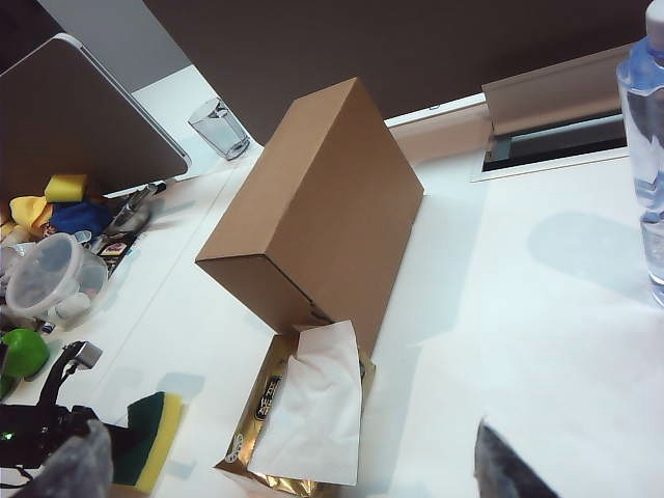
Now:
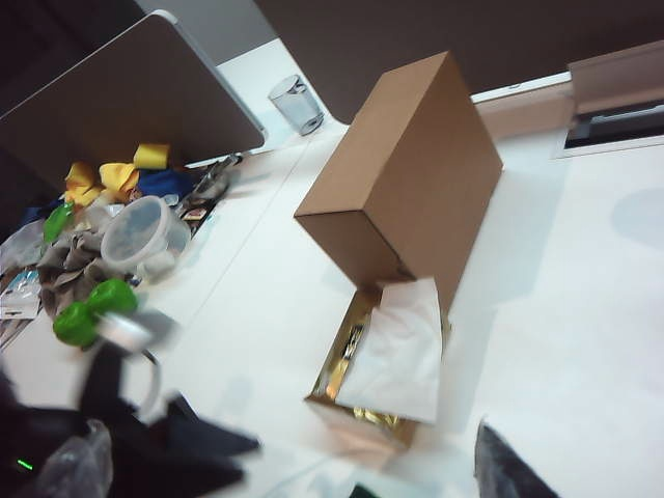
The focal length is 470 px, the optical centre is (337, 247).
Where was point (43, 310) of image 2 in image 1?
out of view
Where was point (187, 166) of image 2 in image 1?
[105, 196]
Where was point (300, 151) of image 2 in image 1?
[225, 177]
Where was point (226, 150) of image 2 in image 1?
[148, 178]
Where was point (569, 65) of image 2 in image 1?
[482, 87]
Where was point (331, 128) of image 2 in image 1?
[256, 152]
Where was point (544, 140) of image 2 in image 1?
[463, 163]
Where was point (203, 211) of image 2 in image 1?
[123, 245]
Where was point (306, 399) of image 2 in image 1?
[217, 468]
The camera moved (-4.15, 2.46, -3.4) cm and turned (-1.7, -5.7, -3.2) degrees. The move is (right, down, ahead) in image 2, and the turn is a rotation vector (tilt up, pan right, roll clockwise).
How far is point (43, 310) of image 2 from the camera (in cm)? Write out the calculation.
Same point in image 1: out of view, so can't triangulate
Estimated depth ≈ 116.9 cm
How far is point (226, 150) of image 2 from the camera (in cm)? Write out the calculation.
Same point in image 1: (148, 178)
Lens distortion: small
With the camera's turn undone = (148, 178) rotated by (1.7, 5.7, 3.2) degrees = (204, 157)
Disparity in x = 204 − 226 = -22 px
Pixels from centre = 204 − 337 = -133 px
Depth = (focal length × move right − pixels from centre × move ahead) ÷ disparity = (470 × (-4.15) − (-133) × (-3.4)) ÷ (-22) = (-1950.5 − 452.2) ÷ (-22) = -2402.7 ÷ (-22) = 109.2 cm
